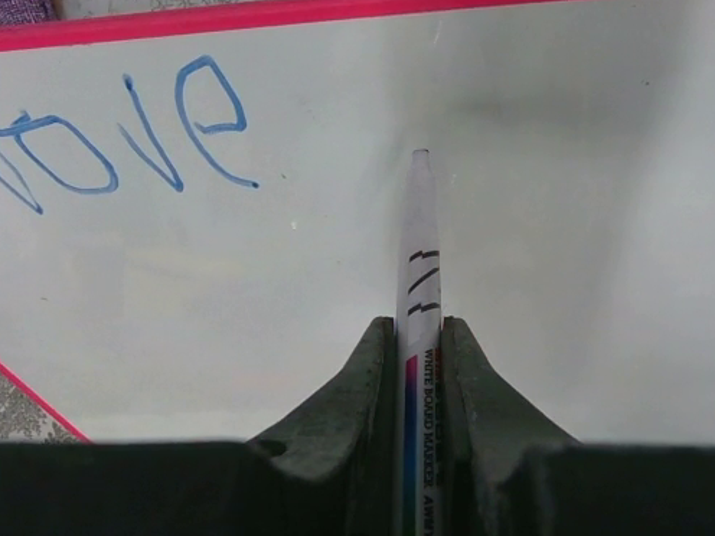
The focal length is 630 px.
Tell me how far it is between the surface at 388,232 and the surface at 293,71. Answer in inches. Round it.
3 inches
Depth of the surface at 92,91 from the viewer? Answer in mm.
205 millimeters
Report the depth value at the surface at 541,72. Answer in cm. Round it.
17 centimeters
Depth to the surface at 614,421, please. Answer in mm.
300 millimeters
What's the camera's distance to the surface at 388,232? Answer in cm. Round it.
23 centimeters
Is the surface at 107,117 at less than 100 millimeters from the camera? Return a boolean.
False
